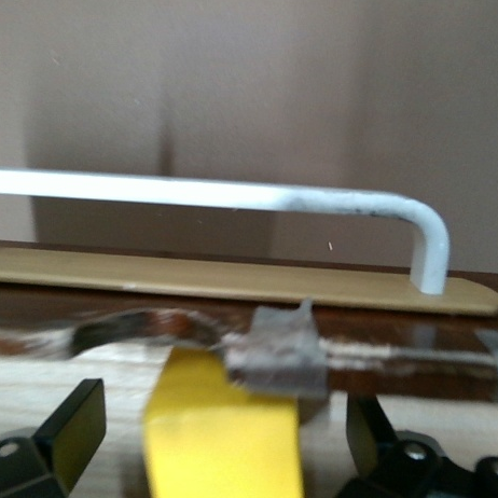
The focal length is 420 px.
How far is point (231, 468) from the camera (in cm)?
14.0
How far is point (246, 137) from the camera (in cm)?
26.9
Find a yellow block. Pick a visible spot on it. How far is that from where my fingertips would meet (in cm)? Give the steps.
Where the fingertips would meet: at (230, 392), depth ≈ 16.4 cm
Yellow block: at (218, 439), depth ≈ 13.7 cm
Ahead = object depth − fingertip depth = 13.7 − 16.4 = -2.7 cm
Right of the fingertips ≈ -0.2 cm
Down from the fingertips ≈ 0.6 cm
Total distance = √(ahead² + right² + down²) = √((-2.7)² + (-0.2)² + 0.6²) = 2.8 cm
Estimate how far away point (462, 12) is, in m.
0.241
